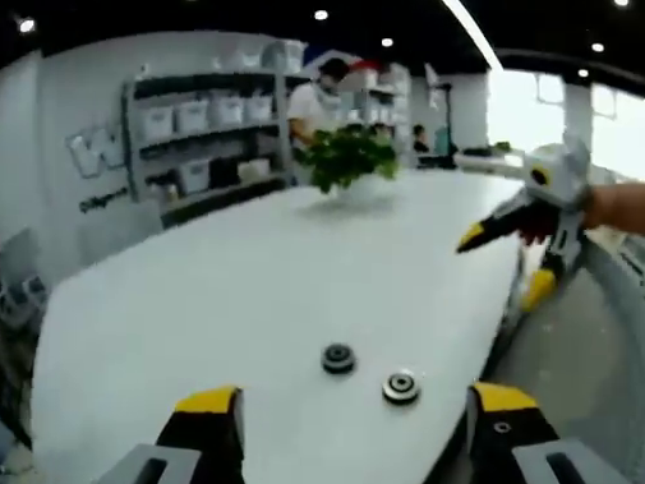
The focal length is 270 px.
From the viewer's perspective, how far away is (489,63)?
11.145 feet

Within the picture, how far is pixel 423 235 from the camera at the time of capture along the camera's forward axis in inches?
24.62

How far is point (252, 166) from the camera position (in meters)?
1.89

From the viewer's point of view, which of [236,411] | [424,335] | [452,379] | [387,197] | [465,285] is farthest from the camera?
[387,197]

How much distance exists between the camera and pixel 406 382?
0.844 feet

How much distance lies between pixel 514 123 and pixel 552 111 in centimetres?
81.8

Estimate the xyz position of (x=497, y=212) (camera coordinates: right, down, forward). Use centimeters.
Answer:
(21.4, -4.0, 28.4)

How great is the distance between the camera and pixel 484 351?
0.923 ft

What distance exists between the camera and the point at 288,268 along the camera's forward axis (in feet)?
1.84

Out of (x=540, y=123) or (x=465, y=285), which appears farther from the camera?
(x=540, y=123)

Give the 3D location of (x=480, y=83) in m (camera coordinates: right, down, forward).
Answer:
(2.713, -2.932, 3.654)

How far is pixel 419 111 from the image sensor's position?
423.0 centimetres

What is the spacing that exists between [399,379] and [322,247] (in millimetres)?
409

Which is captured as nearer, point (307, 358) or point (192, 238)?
point (307, 358)

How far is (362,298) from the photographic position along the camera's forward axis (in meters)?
0.43

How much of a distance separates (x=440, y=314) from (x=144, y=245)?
1019 mm

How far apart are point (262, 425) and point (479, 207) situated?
0.84m

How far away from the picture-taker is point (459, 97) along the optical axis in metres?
3.96

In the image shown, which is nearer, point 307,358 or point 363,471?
point 363,471

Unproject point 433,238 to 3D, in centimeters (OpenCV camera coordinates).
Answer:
(26.2, -1.2, 60.6)

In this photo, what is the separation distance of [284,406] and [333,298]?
214mm

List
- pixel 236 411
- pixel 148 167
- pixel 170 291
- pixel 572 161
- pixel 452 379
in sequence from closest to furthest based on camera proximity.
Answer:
1. pixel 236 411
2. pixel 572 161
3. pixel 452 379
4. pixel 170 291
5. pixel 148 167

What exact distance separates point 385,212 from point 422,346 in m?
0.55
